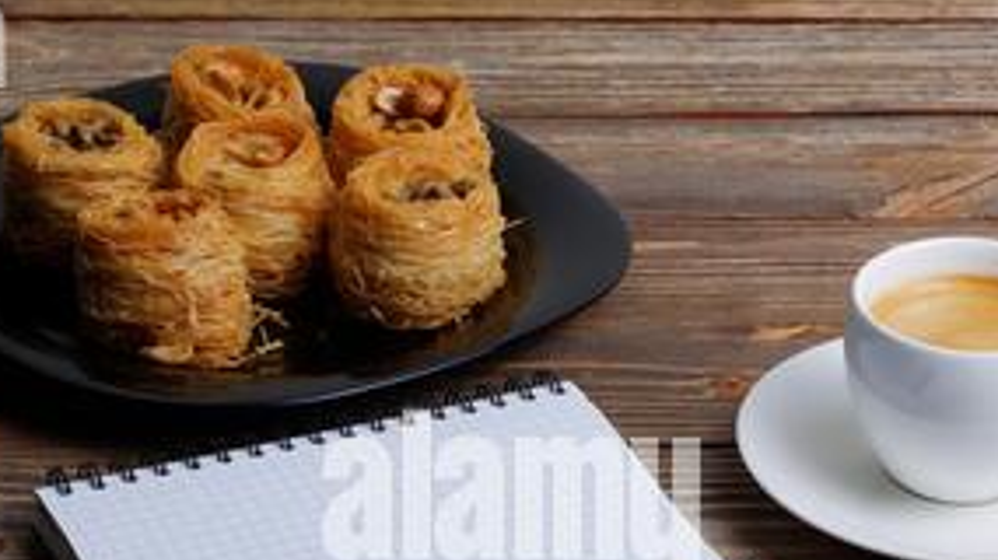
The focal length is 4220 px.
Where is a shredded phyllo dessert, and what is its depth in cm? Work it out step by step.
Position in the image: (264, 194)
Edge pixels: (232, 120), (302, 288)
Size in pixels = sqrt((302 - 232)^2 + (288 - 120)^2) = 182 px
True size: about 4.8 cm
Depth = focal length * true size / size in pixels = 4220 * 4.8 / 182 = 111.3 cm
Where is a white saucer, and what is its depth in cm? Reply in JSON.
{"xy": [922, 530], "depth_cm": 104.7}
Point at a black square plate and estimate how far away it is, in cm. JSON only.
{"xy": [320, 337], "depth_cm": 111.6}
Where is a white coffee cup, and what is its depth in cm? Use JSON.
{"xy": [978, 390], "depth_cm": 103.3}
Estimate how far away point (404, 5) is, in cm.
134.1
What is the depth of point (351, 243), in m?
1.105
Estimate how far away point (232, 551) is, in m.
1.034
